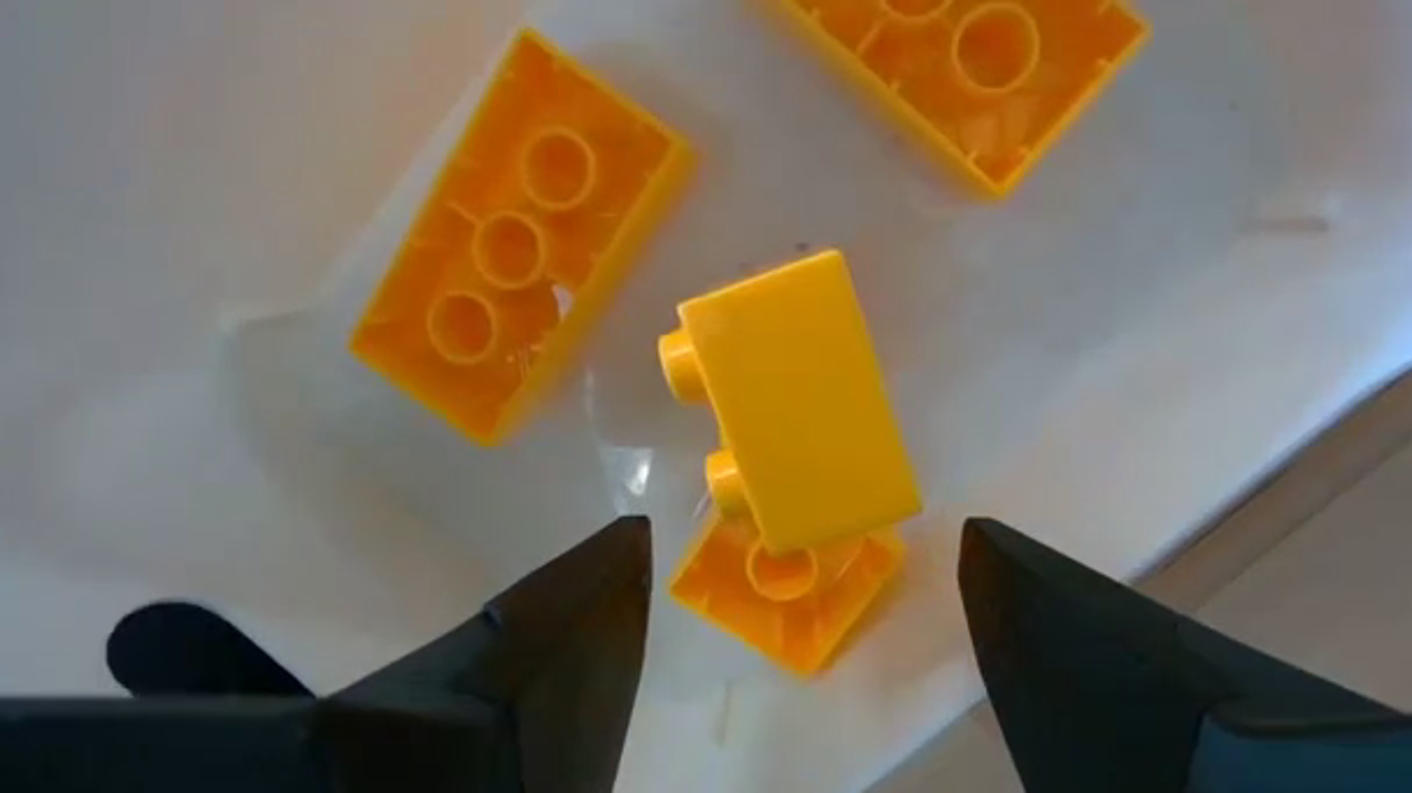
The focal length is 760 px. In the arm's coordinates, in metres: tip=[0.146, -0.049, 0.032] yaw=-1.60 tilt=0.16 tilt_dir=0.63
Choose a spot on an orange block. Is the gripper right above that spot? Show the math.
Orange block: at (787, 601)
Spot straight below the gripper: (819, 557)
Gap right in the image ~ -0.006 m
Gap up in the image ~ -0.023 m
Image right, in the arm's axes = (cos(yaw), sin(yaw)) = (cos(-1.60), sin(-1.60)) = (-0.029, -1.000)
Image up, in the arm's axes = (-sin(yaw), cos(yaw)) = (1.000, -0.029)
Move = gap right * image right + gap up * image up = -0.006 * (-0.029, -1.000) + (-0.023) * (1.000, -0.029) = (-0.023, 0.007) m
Target = tip + move = (0.146, -0.049) + (-0.023, 0.007) = (0.123, -0.042) m
Distance to move = sqrt((-0.023)**2 + 0.007**2) = 0.024 m
Lined up (within 0.02 m)? 0.024 >= 0.02, so no
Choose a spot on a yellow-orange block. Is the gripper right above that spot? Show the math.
Yellow-orange block: at (566, 166)
Spot straight below the gripper: (819, 557)
Gap right in the image ~ -0.045 m
Gap up in the image ~ 0.058 m
Image right, in the arm's axes = (cos(yaw), sin(yaw)) = (cos(-1.60), sin(-1.60)) = (-0.029, -1.000)
Image up, in the arm's axes = (-sin(yaw), cos(yaw)) = (1.000, -0.029)
Move = gap right * image right + gap up * image up = -0.045 * (-0.029, -1.000) + 0.058 * (1.000, -0.029) = (0.059, 0.043) m
Target = tip + move = (0.146, -0.049) + (0.059, 0.043) = (0.205, -0.006) m
Distance to move = sqrt(0.059**2 + 0.043**2) = 0.073 m
Lined up (within 0.02 m)? 0.073 >= 0.02, so no
